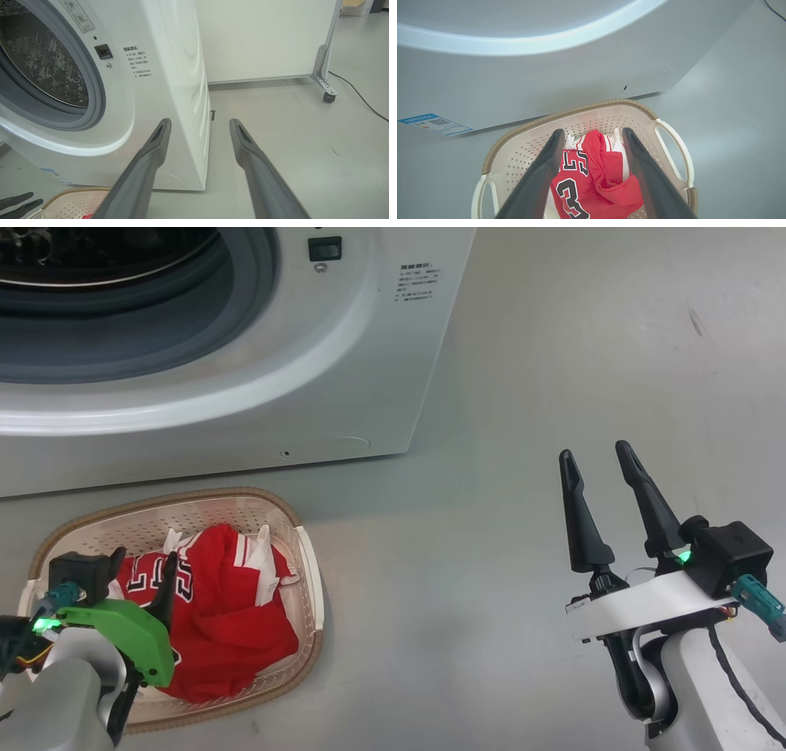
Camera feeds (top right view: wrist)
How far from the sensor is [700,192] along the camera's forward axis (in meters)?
0.34

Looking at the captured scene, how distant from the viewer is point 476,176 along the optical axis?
0.32m

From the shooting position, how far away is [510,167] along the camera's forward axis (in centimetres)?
23.3

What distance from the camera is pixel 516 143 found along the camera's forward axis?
0.735 feet

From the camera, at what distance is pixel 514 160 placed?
239 millimetres
